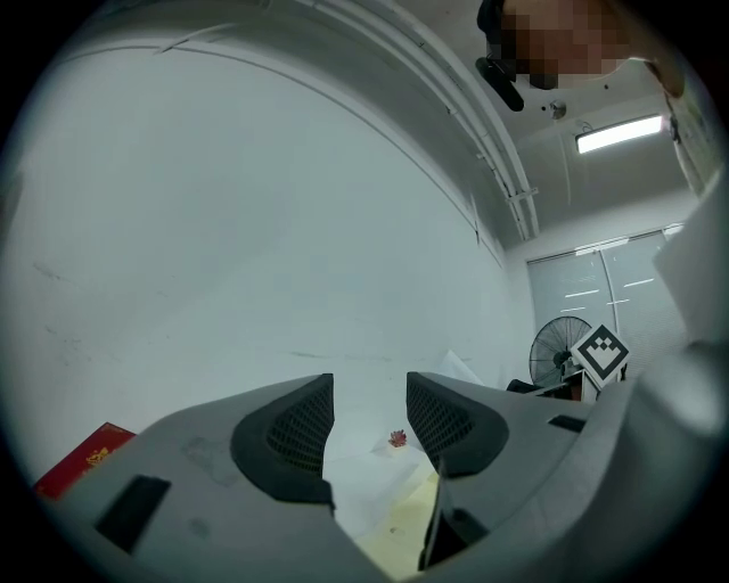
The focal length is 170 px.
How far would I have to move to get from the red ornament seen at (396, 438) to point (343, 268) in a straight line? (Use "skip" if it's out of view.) 540 millimetres
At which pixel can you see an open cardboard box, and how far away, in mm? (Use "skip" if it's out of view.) skip
